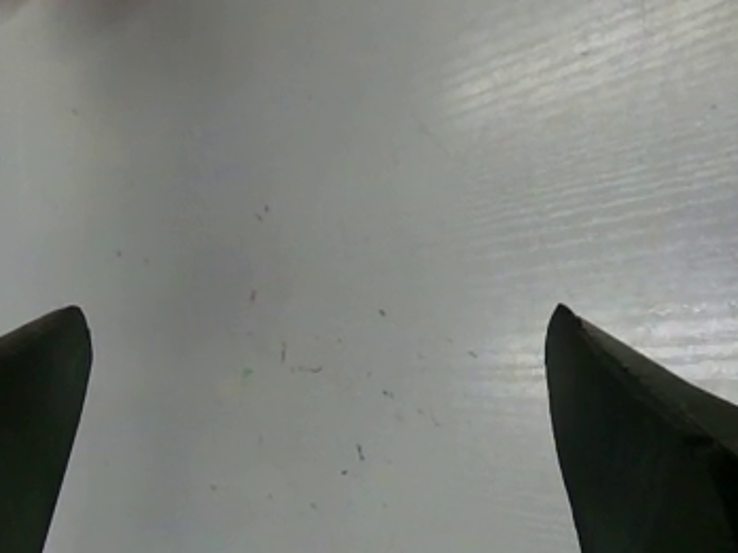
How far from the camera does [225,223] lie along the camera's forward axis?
0.35 meters

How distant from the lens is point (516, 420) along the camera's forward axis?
0.28m

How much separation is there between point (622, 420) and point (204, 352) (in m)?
0.30

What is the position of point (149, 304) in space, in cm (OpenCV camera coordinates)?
(-11.0, 1.3, 41.5)

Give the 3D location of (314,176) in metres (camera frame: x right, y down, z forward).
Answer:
(-0.020, -0.038, 0.311)

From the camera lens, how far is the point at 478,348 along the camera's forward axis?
28.0 cm

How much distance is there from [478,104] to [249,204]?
4.82 inches

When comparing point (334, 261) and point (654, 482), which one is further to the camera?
point (334, 261)

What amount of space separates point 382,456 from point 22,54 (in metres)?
0.29

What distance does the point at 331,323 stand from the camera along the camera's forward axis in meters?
0.33

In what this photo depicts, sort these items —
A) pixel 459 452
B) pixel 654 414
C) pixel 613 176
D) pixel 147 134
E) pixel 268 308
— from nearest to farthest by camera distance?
1. pixel 654 414
2. pixel 613 176
3. pixel 459 452
4. pixel 268 308
5. pixel 147 134

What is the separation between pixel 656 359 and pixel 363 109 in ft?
0.41

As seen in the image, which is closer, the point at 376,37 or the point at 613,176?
the point at 613,176

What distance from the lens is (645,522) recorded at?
0.331 feet

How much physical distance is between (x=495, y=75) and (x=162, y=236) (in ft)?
0.66

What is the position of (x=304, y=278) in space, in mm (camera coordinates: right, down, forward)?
(-26, 0, 330)

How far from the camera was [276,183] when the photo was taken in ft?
1.07

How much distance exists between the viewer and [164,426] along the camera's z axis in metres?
0.43

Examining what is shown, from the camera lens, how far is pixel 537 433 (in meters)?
0.27

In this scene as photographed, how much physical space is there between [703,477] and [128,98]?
34.6 centimetres

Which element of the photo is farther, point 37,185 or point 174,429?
point 37,185

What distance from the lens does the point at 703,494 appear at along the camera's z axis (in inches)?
3.33

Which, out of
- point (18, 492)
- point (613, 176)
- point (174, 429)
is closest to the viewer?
point (18, 492)
